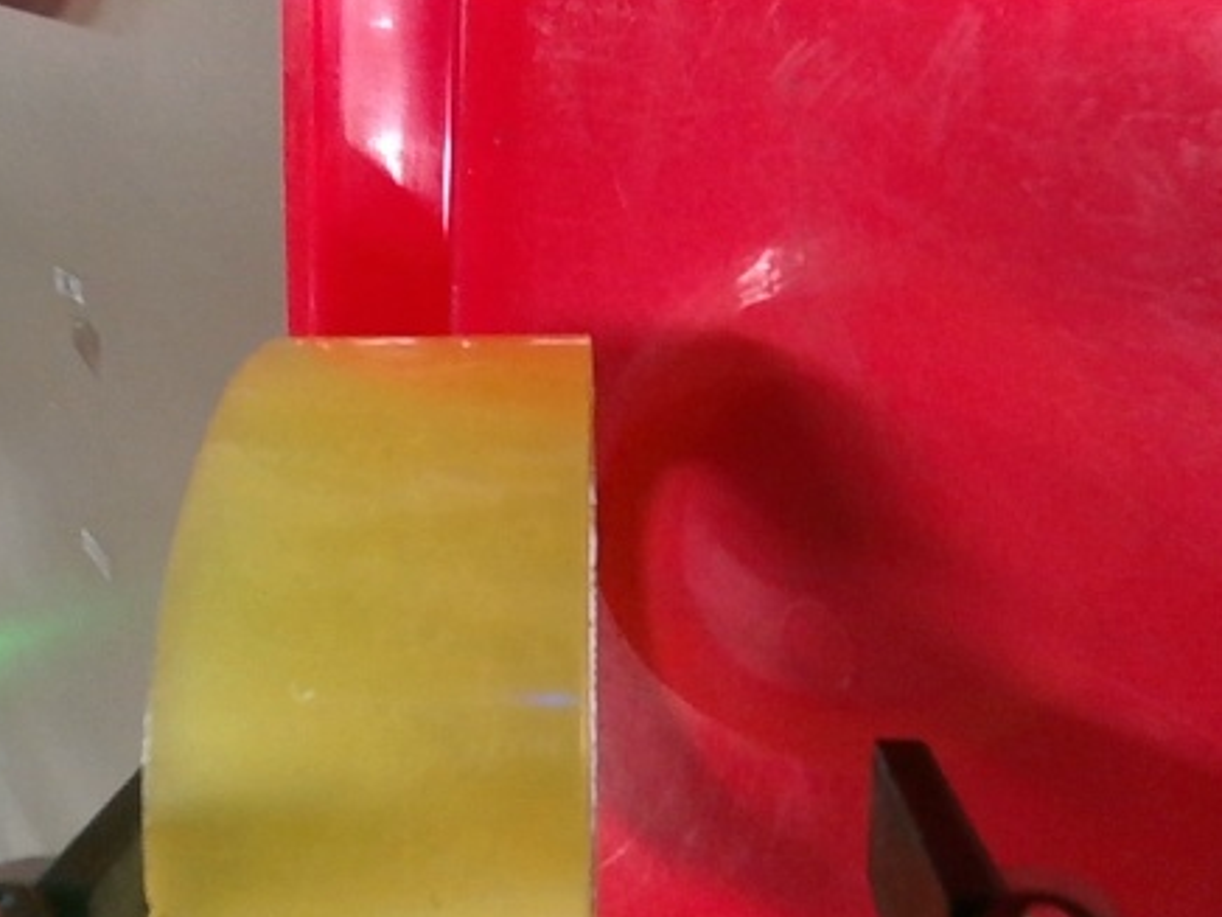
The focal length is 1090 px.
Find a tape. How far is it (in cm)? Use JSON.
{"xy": [379, 674], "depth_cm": 11.6}
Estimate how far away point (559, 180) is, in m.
0.213
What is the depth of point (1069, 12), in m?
0.135
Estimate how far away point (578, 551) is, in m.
0.124
